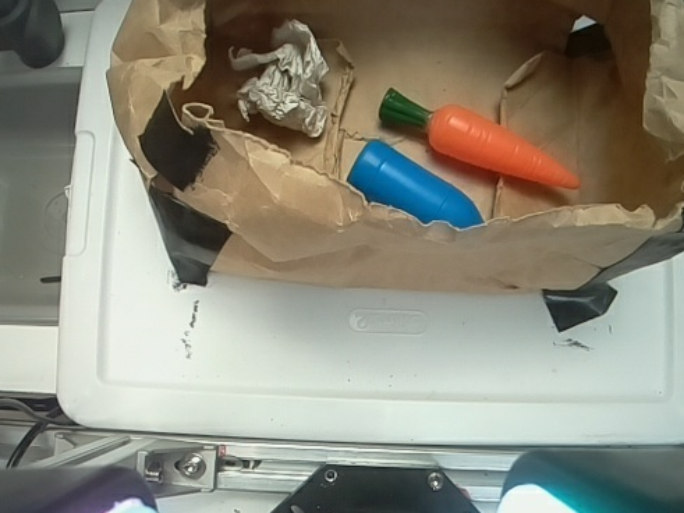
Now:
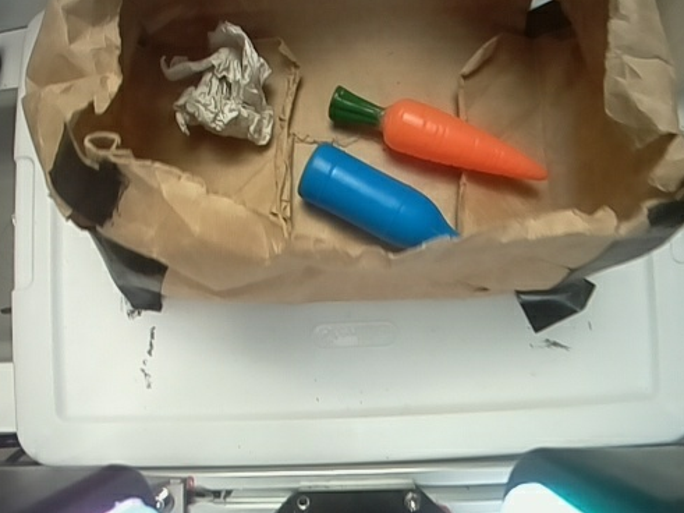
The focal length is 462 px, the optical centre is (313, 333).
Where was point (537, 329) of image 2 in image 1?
[560, 329]
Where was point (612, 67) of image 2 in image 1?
[651, 86]
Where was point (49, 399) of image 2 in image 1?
[91, 362]
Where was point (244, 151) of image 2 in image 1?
[296, 141]
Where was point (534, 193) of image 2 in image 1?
[565, 201]
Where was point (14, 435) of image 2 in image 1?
[52, 395]
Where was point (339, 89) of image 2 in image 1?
[390, 91]
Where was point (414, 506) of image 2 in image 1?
[437, 485]
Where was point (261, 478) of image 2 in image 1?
[291, 451]
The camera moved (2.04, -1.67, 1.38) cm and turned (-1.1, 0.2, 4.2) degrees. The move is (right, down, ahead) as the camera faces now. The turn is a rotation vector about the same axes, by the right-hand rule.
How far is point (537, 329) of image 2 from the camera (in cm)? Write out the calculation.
Same point in image 1: (560, 329)
Lens distortion: small
Without the rotation = (560, 329) rotated by (1.1, -0.2, -4.2) degrees = (557, 302)
Disparity in y = 302 - 329 = -27 px
Pixels from centre = 302 - 333 = -31 px
Depth = (focal length × move down - pixels from centre × move ahead) / disparity = (462 × (-1.67) - (-31) × 1.38) / (-27) = (-771.54 - (-42.78)) / (-27) = -728.76 / (-27) = 27.0 cm
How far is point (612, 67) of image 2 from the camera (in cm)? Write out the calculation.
Same point in image 1: (651, 86)
Lens distortion: too large to triangulate
Estimated depth ≈ 16.9 cm
